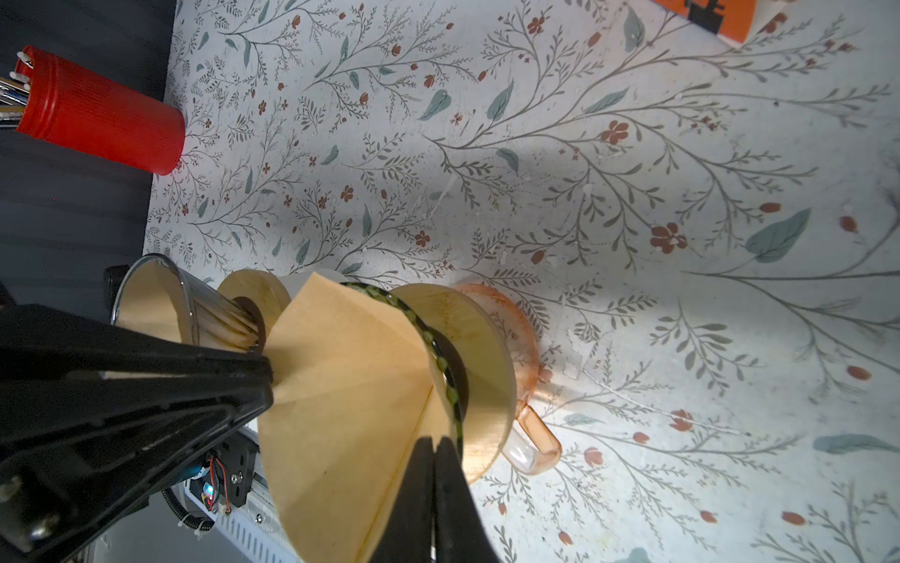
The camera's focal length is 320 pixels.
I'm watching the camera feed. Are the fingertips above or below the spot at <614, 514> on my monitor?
above
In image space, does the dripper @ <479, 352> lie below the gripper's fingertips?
no
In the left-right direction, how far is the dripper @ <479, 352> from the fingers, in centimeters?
2.3 centimeters right
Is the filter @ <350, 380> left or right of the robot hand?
left
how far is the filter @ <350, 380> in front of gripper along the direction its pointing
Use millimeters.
40 millimeters
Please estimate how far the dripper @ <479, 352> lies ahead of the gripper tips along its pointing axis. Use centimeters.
5.7 centimeters
